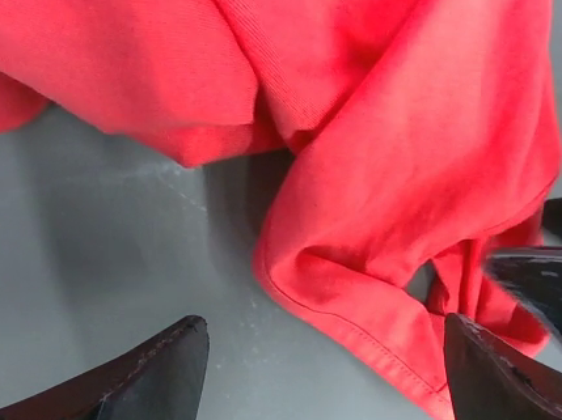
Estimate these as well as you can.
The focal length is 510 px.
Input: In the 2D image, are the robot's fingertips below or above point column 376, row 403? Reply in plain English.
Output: The robot's fingertips appear above point column 376, row 403 in the 2D image.
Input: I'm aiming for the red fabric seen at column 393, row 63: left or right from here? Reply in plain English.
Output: Measured against the claw, the red fabric seen at column 393, row 63 lies right.
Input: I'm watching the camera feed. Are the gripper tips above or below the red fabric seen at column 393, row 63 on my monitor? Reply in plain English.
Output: The gripper tips appear below the red fabric seen at column 393, row 63 in the photo.
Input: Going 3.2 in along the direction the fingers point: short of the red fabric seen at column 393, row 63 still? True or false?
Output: false
